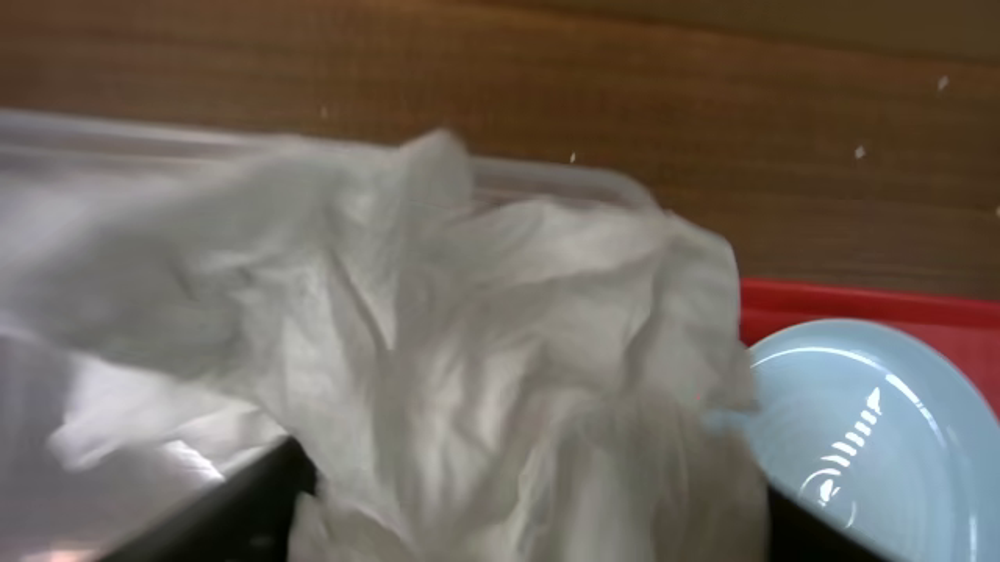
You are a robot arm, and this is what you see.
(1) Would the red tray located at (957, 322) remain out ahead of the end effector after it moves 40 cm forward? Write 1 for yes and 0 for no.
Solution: 0
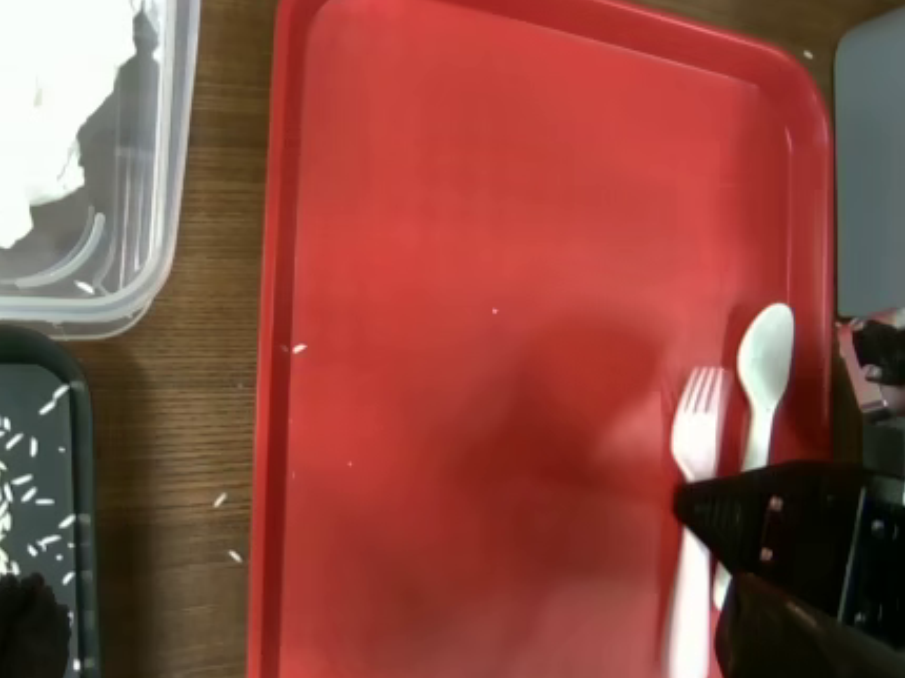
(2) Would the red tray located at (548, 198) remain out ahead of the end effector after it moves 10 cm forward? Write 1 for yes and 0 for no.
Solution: 1
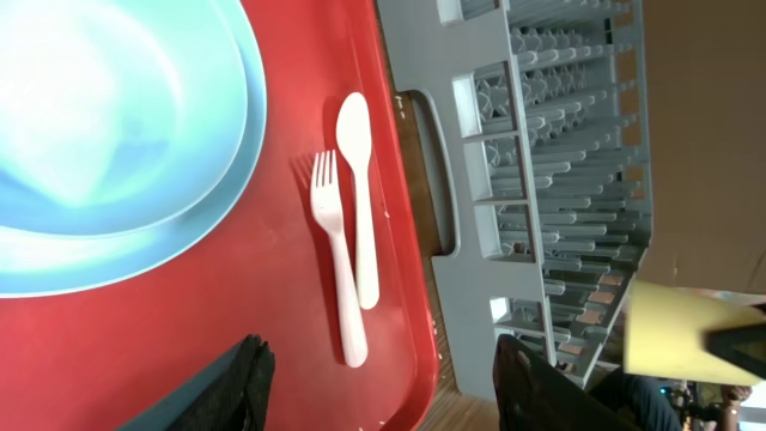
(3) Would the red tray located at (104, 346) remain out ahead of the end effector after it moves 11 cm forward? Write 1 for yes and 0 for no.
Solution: 0
